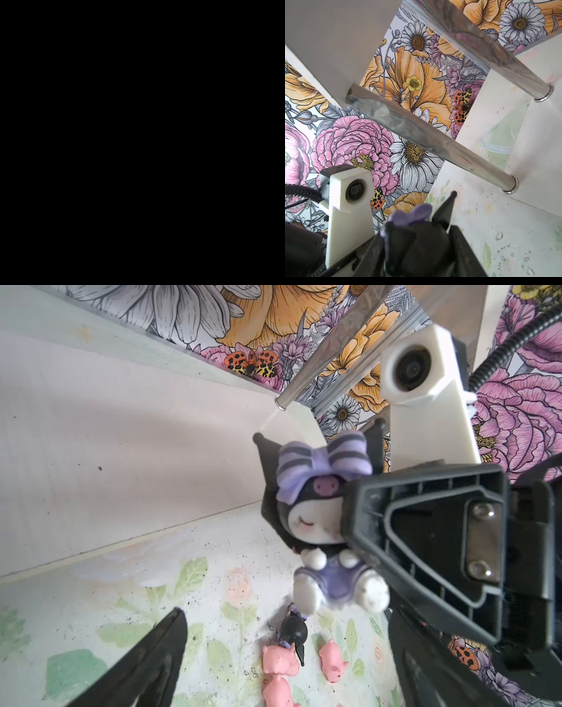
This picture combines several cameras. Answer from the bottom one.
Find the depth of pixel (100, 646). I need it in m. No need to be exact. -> 0.21
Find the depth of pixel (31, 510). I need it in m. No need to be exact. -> 0.17
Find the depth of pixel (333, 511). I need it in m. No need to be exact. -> 0.07
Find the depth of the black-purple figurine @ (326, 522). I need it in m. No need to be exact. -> 0.07
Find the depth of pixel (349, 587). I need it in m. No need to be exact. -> 0.08
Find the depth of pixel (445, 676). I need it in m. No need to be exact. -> 0.06
